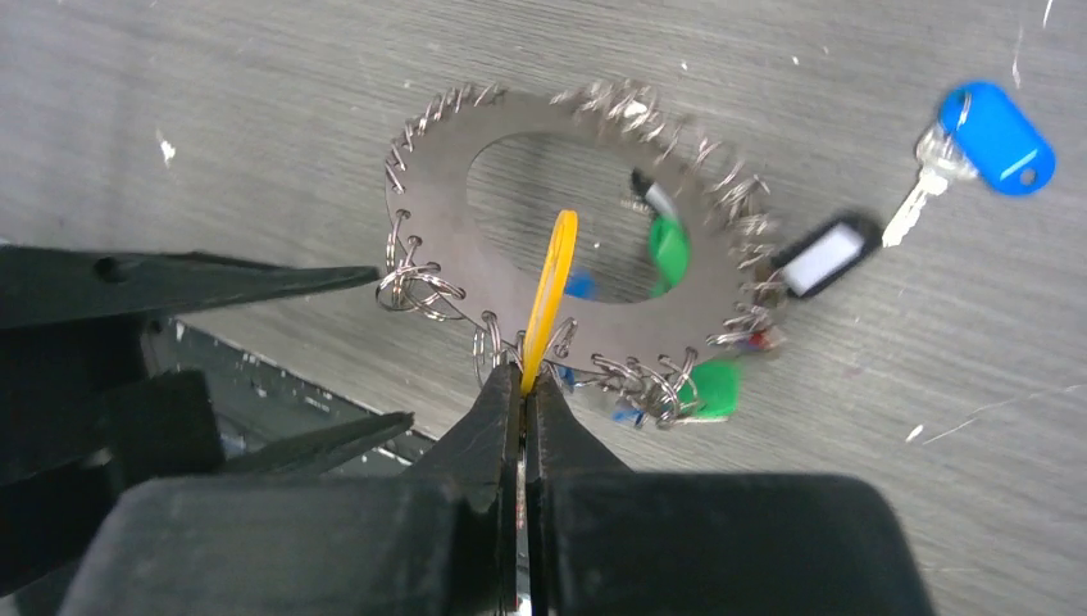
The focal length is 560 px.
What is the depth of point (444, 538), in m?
0.039
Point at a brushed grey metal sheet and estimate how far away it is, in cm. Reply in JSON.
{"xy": [277, 86], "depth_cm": 30.2}
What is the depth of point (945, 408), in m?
0.228
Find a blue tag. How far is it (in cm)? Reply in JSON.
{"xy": [983, 121], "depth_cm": 20.7}
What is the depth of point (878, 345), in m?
0.232
